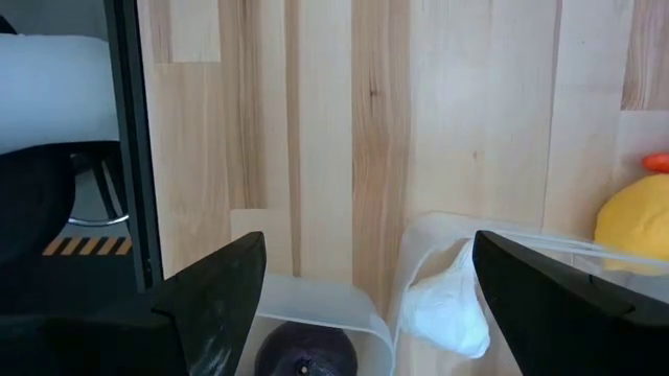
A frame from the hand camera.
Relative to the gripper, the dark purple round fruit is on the left.
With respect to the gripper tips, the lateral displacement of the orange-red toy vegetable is 19.0 cm to the right.
